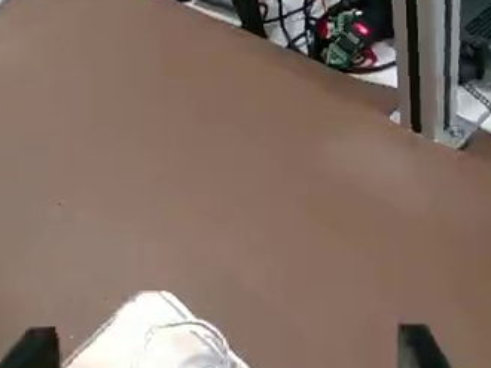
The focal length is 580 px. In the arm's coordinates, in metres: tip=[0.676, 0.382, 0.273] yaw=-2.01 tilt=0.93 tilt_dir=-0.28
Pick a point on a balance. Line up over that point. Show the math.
Balance: pixel (118, 340)
Spot straight below the gripper: below the picture
Offset right in the picture: about -0.149 m
Offset up in the picture: about 0.117 m
Picture right, in the arm's axes = (cos(yaw), sin(yaw)) = (cos(-2.01), sin(-2.01)) = (-0.425, -0.905)
Picture up, in the arm's axes = (-sin(yaw), cos(yaw)) = (0.905, -0.425)
Move = offset right * picture right + offset up * picture up = -0.149 * (-0.425, -0.905) + 0.117 * (0.905, -0.425) = (0.169, 0.085) m
New position = tip + move = (0.676, 0.382) + (0.169, 0.085) = (0.845, 0.467) m
Distance to move = sqrt(0.169^2 + 0.085^2) = 0.189 m
Already lined up (within 0.02 m)? 0.189 >= 0.02, so no
